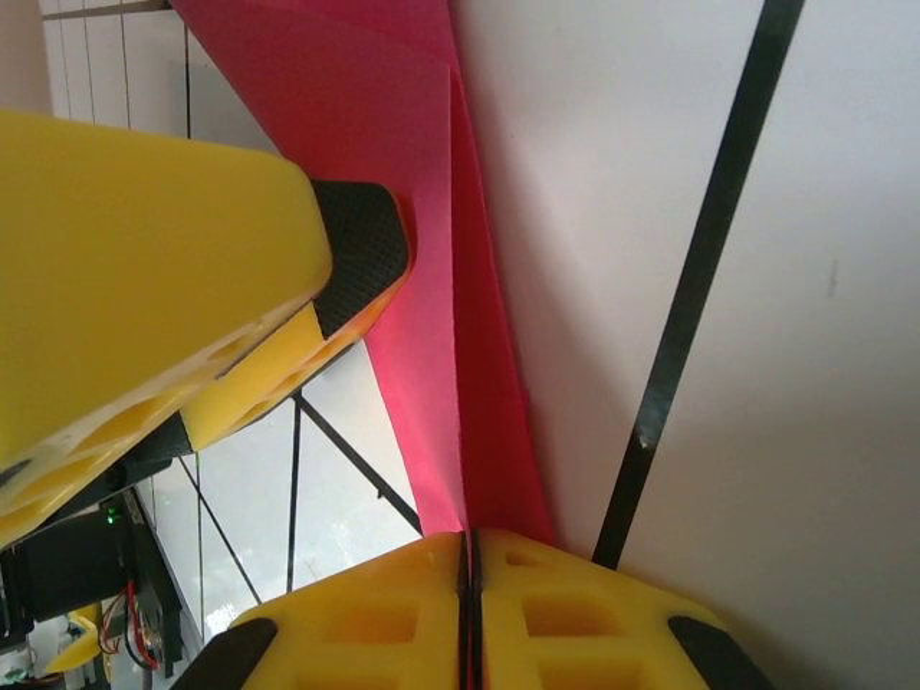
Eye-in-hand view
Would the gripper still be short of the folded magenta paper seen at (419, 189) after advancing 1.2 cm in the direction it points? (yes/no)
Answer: Yes
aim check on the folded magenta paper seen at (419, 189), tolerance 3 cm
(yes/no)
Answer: No
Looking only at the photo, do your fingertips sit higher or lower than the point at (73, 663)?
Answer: Higher
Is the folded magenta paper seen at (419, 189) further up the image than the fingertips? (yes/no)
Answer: Yes
